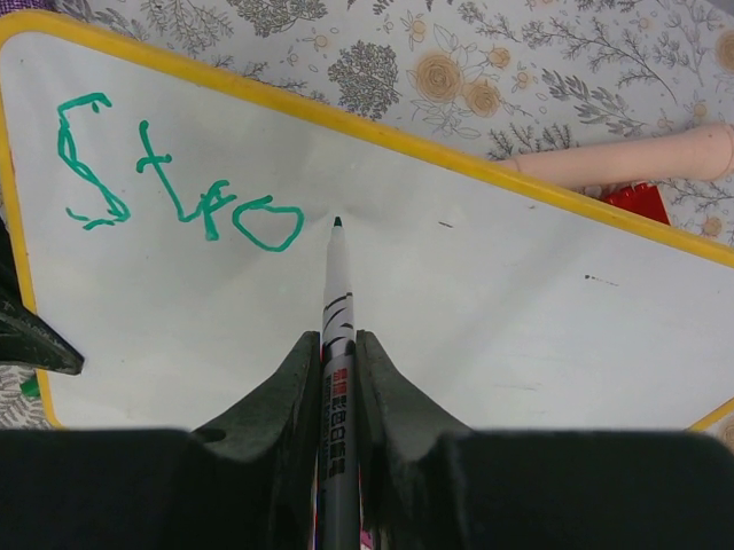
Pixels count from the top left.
**Check which of the point at x=395, y=112 and the point at x=721, y=449 is farther from the camera.**
The point at x=395, y=112.

**Depth to the point at x=182, y=408, please. No need to be exact.**
29cm.

**What's the z-distance of the point at x=563, y=241 from the camera? No need to be exact.**
20cm.

**Any idea how far the point at x=395, y=112 is from the point at x=106, y=385? No need to be exact.**
29cm.

**what is distance of the point at x=361, y=411 to the camera
No need to be exact.**
10cm.

**For this image, determine the depth of the point at x=350, y=181. No need to be exact.**
19cm.

**How far back from the lens is the point at x=106, y=385? No need to be exact.**
28cm.

